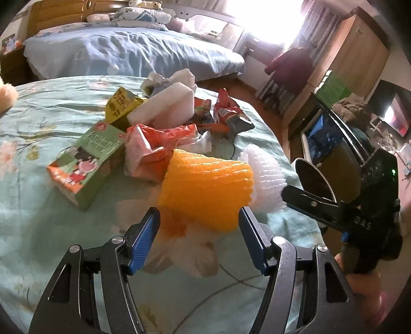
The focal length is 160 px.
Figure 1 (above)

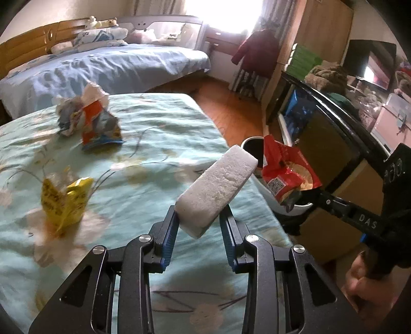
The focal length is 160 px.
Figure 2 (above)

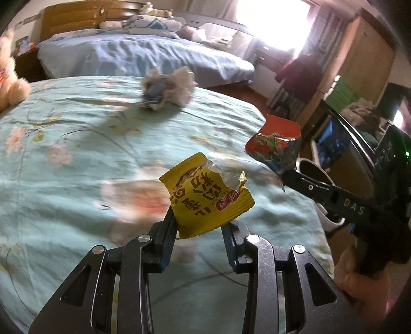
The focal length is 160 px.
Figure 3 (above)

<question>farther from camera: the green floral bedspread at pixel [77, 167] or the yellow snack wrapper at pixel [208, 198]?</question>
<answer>green floral bedspread</answer>
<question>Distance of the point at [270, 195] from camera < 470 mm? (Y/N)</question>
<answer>Y</answer>
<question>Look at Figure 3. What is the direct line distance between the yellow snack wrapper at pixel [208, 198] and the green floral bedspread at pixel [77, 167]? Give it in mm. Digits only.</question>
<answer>143</answer>
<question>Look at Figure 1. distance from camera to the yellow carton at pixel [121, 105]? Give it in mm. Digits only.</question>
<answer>161</answer>
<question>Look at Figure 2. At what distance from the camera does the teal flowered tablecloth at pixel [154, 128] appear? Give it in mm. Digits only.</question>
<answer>255</answer>
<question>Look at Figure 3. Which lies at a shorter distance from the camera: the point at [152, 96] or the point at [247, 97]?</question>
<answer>point at [152, 96]</answer>
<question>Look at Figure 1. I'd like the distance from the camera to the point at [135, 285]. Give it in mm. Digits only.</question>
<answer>96</answer>
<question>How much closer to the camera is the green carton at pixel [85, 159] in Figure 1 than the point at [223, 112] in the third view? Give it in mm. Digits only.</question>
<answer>195</answer>
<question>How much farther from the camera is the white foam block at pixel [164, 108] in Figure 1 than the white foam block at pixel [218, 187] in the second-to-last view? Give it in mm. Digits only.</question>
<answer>55</answer>
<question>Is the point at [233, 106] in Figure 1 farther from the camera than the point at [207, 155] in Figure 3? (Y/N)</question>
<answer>Y</answer>
